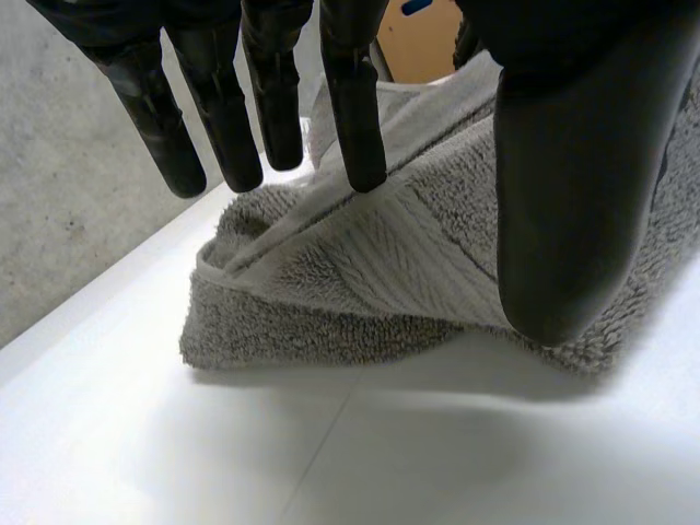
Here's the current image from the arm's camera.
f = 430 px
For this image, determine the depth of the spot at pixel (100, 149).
624 millimeters

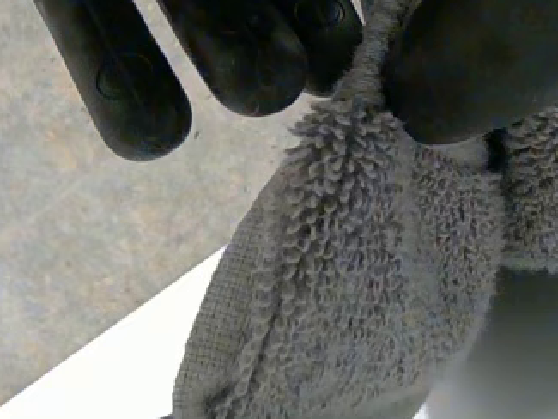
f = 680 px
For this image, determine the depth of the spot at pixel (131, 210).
619 millimeters

